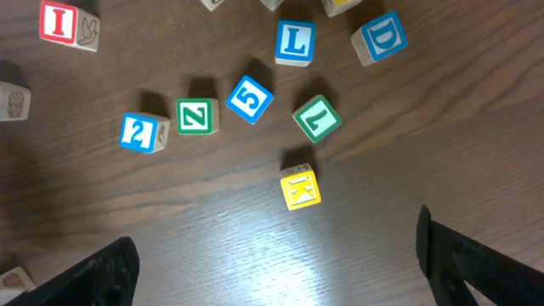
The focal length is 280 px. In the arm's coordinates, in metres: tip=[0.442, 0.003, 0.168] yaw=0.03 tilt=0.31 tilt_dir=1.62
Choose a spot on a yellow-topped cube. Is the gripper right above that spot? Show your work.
Yellow-topped cube: pixel (299, 182)
Where the gripper would land: (271, 166)
Gap right in the image ≈ 0.025 m
Gap up in the image ≈ -0.009 m
Image right, in the arm's axes = (cos(yaw), sin(yaw)) = (cos(0.03), sin(0.03)) = (1.000, 0.030)
Image up, in the arm's axes = (-sin(yaw), cos(yaw)) = (-0.030, 1.000)
Move = gap right × image right + gap up × image up = 0.025 × (1.000, 0.030) + (-0.009) × (-0.030, 1.000) = (0.025, -0.008) m
New position = tip + move = (0.442, 0.003) + (0.025, -0.008) = (0.467, -0.005) m
Length of the move = √(0.025² + (-0.008)²) = 0.026 m
Lined up (within 0.02 m)? 0.026 ≥ 0.02, so no
